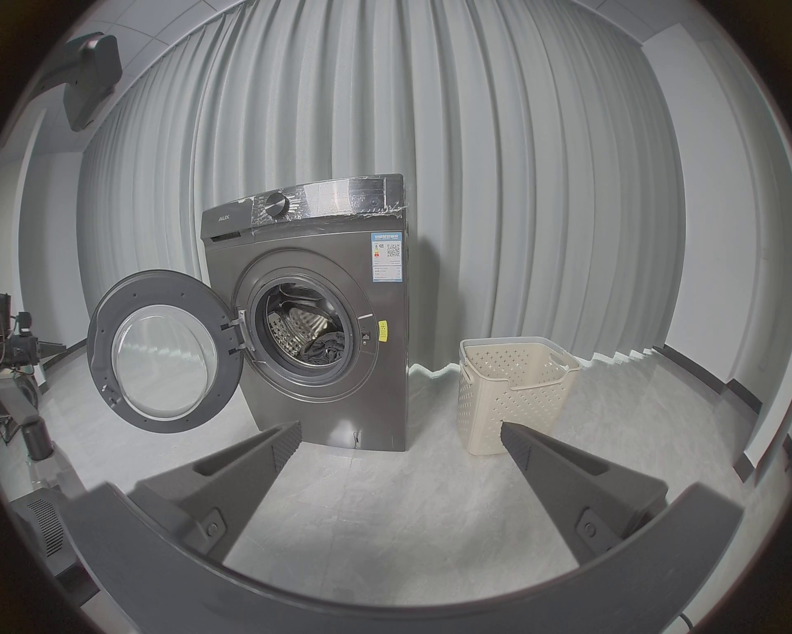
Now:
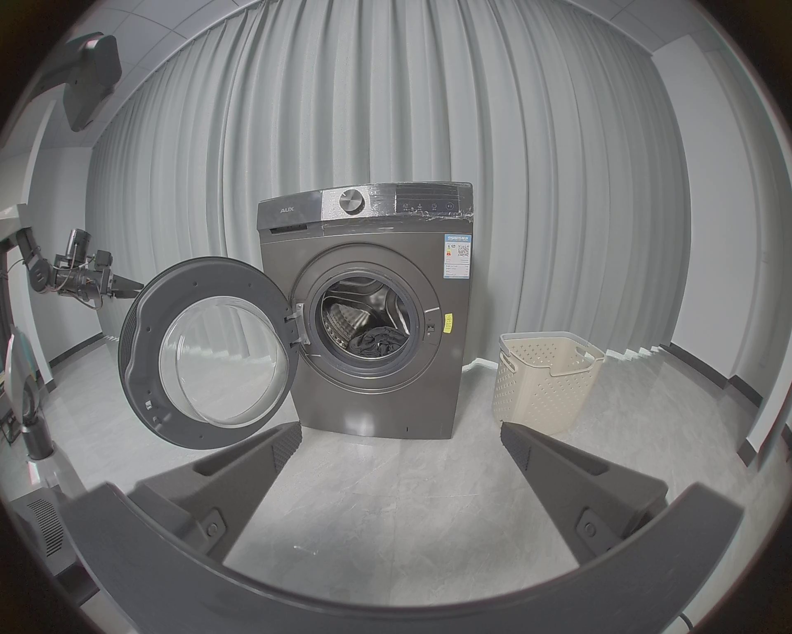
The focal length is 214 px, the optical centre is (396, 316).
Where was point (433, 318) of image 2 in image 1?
[367, 325]
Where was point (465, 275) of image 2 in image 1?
[397, 278]
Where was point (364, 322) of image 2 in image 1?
[324, 327]
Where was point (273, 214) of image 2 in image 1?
[213, 223]
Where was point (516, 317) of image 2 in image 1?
[490, 321]
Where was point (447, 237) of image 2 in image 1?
[374, 236]
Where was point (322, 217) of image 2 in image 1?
[252, 223]
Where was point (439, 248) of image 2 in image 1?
[367, 249]
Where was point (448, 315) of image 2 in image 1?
[382, 322]
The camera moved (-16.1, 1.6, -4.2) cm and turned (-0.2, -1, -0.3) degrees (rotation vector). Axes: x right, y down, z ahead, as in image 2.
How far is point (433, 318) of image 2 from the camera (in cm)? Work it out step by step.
Match in image 1: (367, 325)
Lens distortion: small
With the camera's turn undone = (367, 325) rotated by (0.2, 1, 0.3) degrees = (371, 324)
Shift in x = 371 - 433 = -62 px
Pixels from centre = 371 - 396 = -25 px
Depth = (focal length · move right - pixels from centre · move ahead) / shift = (214 · (-16.1) - (-25) · (-4.2)) / (-62) = (-3445.4 - 105) / (-62) = -3550.4 / (-62) = 57.3 cm
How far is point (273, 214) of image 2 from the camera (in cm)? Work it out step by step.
Match in image 1: (213, 223)
Lens distortion: too large to triangulate
Estimated depth ≈ 50.6 cm
